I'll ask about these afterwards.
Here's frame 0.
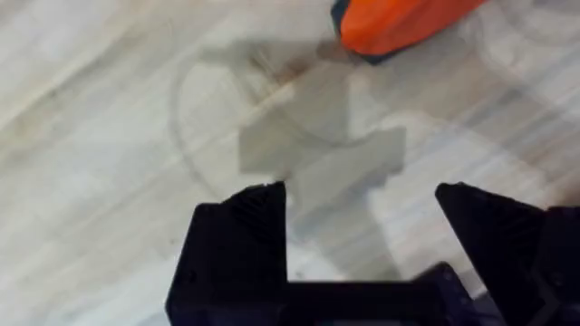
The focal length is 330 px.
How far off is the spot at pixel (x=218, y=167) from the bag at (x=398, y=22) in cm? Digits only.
23.7
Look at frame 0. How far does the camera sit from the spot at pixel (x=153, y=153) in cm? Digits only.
37.7
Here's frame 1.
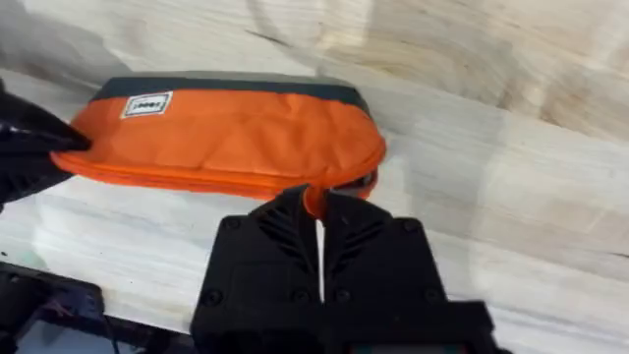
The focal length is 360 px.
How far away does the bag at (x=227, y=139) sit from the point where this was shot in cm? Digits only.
23.5
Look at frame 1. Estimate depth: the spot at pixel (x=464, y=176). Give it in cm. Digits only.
31.8
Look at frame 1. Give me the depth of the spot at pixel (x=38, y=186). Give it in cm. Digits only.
24.7
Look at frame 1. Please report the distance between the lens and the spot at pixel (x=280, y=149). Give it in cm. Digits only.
23.2
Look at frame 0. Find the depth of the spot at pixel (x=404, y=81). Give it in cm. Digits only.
36.7
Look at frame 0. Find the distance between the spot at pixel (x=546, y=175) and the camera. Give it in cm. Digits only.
39.7
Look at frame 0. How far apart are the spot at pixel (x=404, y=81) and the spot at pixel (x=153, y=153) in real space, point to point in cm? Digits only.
29.5
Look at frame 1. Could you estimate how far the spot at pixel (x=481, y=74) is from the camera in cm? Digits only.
26.4
